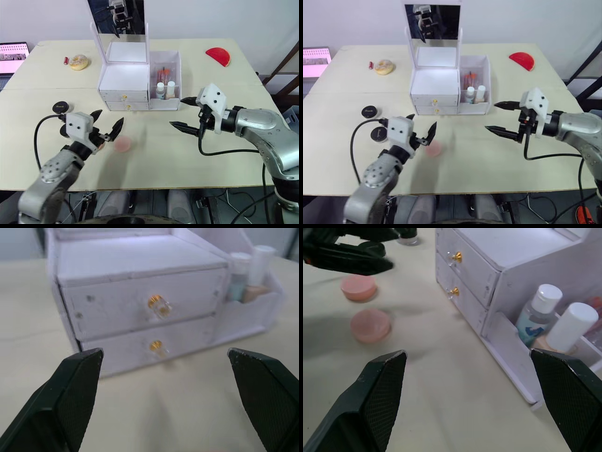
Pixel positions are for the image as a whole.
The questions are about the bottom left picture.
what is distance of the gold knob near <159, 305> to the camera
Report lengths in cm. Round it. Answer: ~17 cm
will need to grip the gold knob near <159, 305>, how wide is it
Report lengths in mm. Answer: ~15 mm
